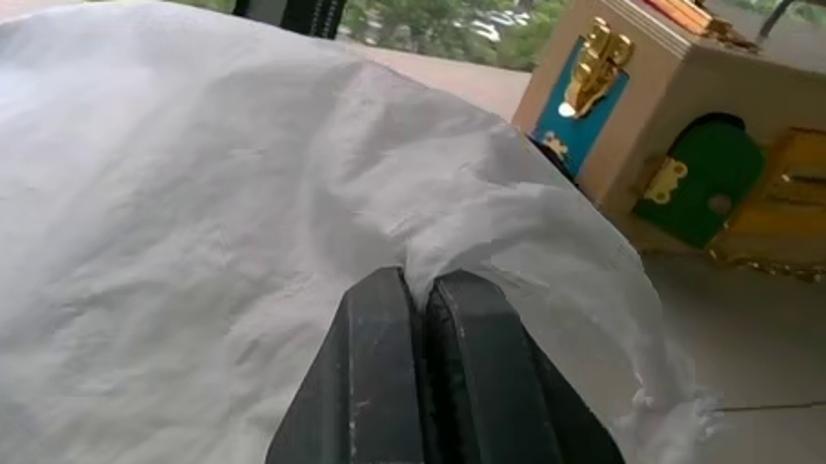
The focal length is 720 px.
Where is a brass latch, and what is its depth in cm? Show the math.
Pixel: (606, 50)
Edges: (577, 117), (615, 33)
Apparent span = √((615 − 577)² + (117 − 33)²) = 92 px
Real span ≈ 5.5 cm
Distance = focal length × real span ÷ apparent span = 720 × 5.5 ÷ 92 = 43.0 cm
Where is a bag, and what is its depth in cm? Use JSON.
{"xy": [141, 195], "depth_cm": 14.3}
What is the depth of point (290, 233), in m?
0.129
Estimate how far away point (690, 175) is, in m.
0.404
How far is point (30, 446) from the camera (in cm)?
11.6
